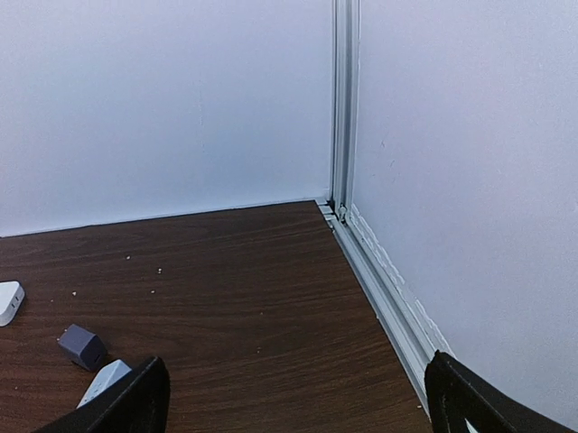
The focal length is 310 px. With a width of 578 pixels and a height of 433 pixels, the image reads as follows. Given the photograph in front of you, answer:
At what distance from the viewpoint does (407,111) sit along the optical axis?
28.4cm

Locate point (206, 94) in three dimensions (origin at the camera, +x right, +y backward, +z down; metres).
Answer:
(-0.123, -0.398, -0.170)

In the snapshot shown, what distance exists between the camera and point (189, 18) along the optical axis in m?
0.340

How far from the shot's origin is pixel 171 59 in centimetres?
36.3

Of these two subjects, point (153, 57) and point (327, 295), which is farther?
point (153, 57)

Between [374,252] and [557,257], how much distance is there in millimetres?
273

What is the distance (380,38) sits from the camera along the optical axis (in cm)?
30.9

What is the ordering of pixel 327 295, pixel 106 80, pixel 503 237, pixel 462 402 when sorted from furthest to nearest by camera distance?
pixel 106 80 > pixel 327 295 > pixel 503 237 > pixel 462 402

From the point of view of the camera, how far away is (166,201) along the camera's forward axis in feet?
1.511

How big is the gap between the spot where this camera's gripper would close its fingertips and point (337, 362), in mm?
156

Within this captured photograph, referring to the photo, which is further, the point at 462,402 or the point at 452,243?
the point at 452,243

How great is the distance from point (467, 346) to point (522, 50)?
22.9 centimetres

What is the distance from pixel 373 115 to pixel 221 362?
1.068 ft

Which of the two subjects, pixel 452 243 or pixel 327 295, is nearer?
pixel 452 243

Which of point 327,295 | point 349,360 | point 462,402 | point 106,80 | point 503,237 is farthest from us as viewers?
point 106,80

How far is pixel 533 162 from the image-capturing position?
14.2 centimetres

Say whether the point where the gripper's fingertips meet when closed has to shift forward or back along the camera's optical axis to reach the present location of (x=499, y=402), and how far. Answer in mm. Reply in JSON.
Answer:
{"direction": "back", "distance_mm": 36}

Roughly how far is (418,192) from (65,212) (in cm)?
53.3

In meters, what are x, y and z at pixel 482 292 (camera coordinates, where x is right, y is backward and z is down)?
(0.144, -0.198, 0.060)

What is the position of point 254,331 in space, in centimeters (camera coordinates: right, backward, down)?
(-3.5, -26.0, 10.5)

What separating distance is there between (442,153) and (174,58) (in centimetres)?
35.7

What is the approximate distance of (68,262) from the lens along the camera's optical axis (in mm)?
336

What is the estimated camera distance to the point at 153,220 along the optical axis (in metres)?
0.433

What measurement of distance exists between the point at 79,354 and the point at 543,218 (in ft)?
1.140

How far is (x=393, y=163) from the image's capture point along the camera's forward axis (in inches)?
13.05

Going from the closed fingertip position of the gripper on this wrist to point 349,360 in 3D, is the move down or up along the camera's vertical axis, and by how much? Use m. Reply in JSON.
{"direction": "down", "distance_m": 0.065}

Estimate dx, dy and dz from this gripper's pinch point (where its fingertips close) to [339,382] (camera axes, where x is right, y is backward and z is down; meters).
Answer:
(0.034, -0.119, 0.076)
